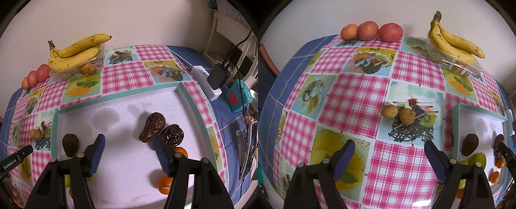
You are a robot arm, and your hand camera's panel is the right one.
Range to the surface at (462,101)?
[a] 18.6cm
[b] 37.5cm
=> a
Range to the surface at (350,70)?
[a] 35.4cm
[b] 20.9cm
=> b
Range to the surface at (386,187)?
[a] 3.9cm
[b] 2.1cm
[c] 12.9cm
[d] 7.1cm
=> c
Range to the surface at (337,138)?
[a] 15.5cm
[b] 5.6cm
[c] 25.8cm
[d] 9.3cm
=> a
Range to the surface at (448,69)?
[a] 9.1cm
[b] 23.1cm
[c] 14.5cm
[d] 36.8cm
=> b
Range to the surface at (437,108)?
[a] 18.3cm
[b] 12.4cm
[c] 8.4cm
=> a
